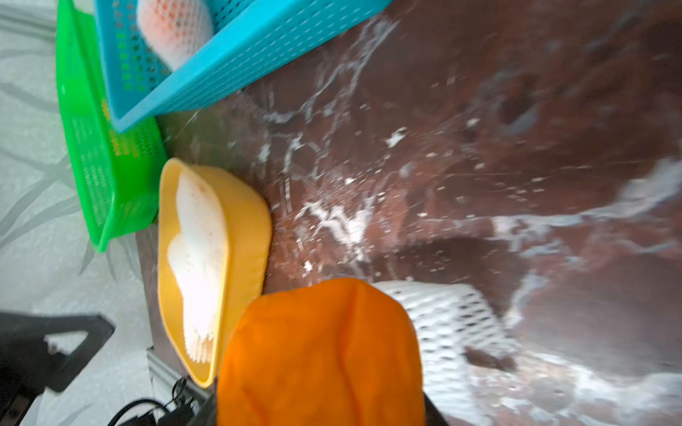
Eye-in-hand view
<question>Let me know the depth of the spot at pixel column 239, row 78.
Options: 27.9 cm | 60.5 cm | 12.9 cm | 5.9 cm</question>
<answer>27.9 cm</answer>
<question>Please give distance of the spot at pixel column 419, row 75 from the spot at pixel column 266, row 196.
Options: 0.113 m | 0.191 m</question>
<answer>0.191 m</answer>
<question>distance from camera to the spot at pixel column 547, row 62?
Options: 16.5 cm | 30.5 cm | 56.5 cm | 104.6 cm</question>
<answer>16.5 cm</answer>
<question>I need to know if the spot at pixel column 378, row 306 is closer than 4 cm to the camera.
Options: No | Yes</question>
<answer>No</answer>
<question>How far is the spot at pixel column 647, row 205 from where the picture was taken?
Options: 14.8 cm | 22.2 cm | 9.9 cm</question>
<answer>14.8 cm</answer>
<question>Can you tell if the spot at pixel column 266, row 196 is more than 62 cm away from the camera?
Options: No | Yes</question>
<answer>No</answer>
